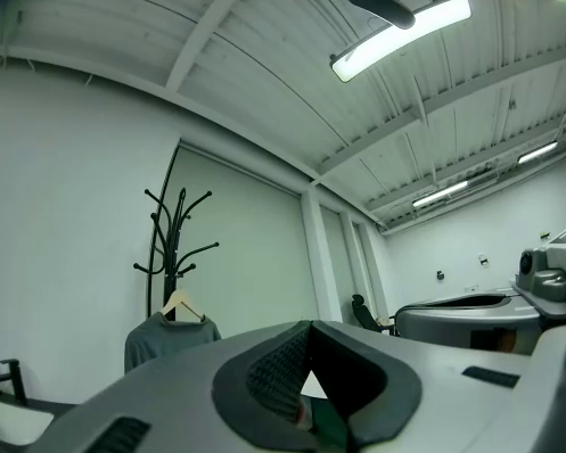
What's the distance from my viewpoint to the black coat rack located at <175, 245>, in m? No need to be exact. ~0.67m.
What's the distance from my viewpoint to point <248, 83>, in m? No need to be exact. ~1.28m.
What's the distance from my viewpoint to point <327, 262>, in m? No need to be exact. ~1.93m.
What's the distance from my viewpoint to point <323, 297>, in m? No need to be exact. ~1.73m.
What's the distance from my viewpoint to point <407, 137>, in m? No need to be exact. ~1.78m.
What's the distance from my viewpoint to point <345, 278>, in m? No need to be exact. ~2.30m.
